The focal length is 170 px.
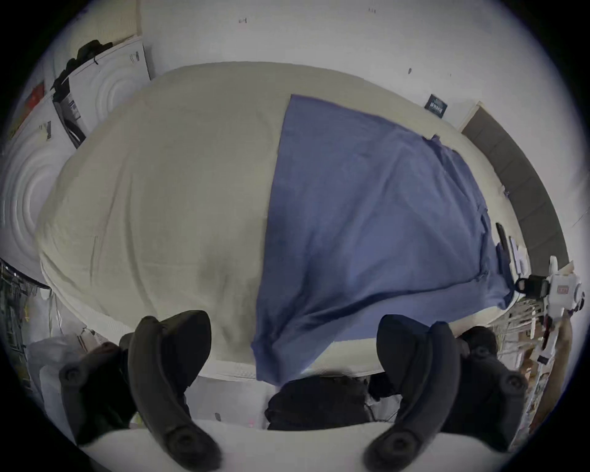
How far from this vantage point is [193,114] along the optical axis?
27.4cm

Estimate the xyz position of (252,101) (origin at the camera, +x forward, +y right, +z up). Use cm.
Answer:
(31.2, -9.9, 31.0)

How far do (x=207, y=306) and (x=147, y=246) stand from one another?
0.115 metres

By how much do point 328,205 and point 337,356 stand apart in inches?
7.95

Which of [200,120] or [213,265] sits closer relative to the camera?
[213,265]

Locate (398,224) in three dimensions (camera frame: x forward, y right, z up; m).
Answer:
(0.241, 0.161, 0.019)

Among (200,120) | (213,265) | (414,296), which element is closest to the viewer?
(213,265)

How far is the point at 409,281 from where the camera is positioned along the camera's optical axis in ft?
0.721

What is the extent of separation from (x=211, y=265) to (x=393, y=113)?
67.0 cm

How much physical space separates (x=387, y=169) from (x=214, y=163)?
29.7 centimetres

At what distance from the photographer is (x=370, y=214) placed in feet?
0.772

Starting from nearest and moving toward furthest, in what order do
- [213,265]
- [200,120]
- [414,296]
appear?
[213,265], [414,296], [200,120]

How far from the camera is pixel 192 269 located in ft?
0.575

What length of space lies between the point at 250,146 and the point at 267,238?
156 mm

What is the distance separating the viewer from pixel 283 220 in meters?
0.211

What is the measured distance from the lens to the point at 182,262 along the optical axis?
0.175 m

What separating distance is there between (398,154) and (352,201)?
209 mm

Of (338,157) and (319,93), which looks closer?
(338,157)

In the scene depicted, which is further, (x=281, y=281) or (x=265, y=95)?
(x=265, y=95)

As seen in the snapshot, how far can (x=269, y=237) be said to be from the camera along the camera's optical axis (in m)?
0.201

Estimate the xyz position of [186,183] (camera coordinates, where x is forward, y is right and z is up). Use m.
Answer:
(0.207, -0.153, 0.075)

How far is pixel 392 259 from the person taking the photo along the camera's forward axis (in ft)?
0.731

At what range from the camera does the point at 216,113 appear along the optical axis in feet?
0.916
